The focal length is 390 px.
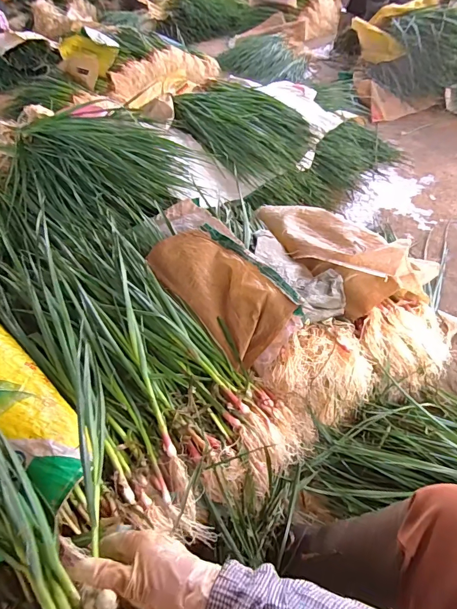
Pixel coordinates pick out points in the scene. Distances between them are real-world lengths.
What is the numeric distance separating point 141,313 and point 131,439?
237mm

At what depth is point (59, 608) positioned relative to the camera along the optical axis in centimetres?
37.3

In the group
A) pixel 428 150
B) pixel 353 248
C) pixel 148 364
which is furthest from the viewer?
pixel 428 150

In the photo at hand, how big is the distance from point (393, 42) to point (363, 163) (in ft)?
3.496

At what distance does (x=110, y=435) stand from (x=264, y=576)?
14.26 inches

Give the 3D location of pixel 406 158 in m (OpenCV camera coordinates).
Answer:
(0.834, -0.682, 1.819)

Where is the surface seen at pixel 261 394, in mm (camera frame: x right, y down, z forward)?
(63, 170, 736)

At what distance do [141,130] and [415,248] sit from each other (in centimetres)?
101.0

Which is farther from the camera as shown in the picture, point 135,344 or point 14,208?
point 14,208

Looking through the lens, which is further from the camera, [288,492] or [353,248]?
[353,248]

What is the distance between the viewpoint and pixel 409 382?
904mm

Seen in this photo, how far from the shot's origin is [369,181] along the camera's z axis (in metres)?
1.715

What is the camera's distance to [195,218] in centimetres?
97.2

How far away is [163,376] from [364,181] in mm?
1396

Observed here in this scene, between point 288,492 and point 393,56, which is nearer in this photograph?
point 288,492

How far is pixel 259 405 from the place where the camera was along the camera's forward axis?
725mm

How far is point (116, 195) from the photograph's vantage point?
1150mm

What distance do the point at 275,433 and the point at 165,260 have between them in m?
0.444

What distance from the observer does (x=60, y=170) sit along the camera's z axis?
3.912 feet

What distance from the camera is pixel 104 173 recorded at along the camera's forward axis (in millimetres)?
1188

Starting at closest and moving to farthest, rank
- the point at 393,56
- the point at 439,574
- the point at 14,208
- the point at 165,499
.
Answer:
1. the point at 439,574
2. the point at 165,499
3. the point at 14,208
4. the point at 393,56

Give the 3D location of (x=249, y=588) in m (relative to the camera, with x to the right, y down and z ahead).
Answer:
(0.018, 0.244, 0.333)

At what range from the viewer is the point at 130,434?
2.107 ft
